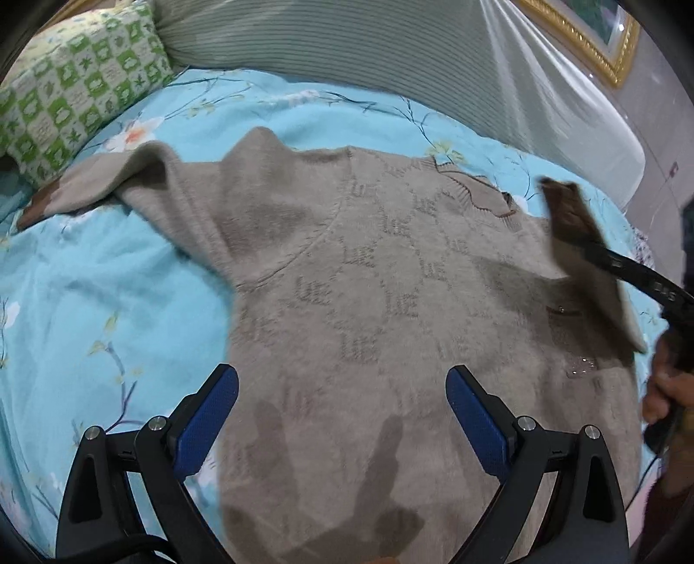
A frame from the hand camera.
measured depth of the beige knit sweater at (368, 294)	19 cm.
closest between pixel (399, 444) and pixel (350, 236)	Pixel (399, 444).
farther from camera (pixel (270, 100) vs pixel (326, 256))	Pixel (270, 100).
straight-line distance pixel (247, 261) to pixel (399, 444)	15 cm.
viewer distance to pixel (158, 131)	24 cm.
